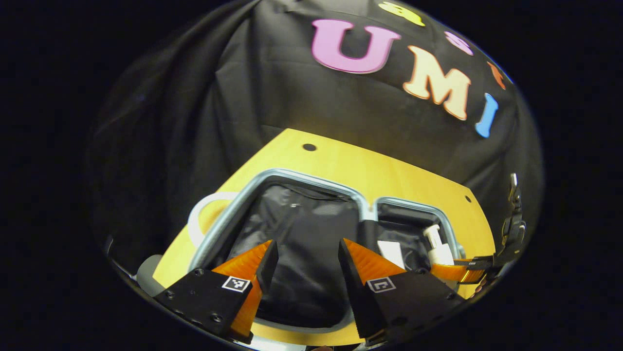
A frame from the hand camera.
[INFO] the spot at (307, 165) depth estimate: 18.9 in
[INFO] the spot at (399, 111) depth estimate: 19.4 in
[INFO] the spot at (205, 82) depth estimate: 17.8 in
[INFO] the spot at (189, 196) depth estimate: 23.6 in
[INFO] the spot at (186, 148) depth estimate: 20.6 in
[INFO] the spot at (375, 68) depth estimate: 15.4 in
